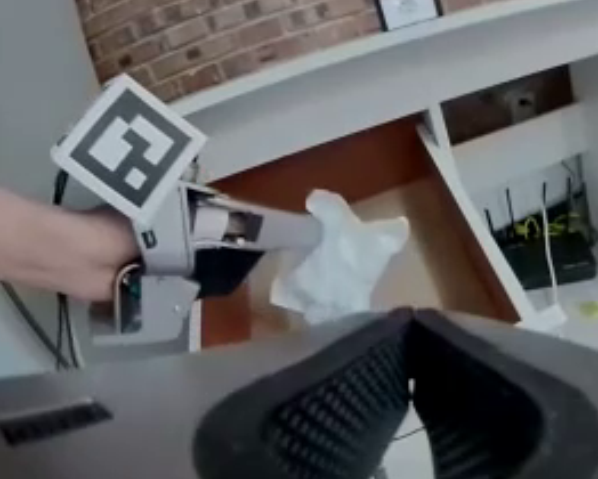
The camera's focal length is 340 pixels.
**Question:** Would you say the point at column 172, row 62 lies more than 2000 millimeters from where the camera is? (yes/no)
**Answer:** No.

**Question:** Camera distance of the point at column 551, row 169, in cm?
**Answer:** 79.8 centimeters.

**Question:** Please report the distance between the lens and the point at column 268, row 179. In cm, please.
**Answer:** 47.3 centimeters.

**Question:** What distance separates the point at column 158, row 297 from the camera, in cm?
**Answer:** 25.1 centimeters.

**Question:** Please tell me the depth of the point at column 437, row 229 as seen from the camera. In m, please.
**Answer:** 0.422 meters.

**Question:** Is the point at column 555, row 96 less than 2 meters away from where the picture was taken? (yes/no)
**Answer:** Yes.

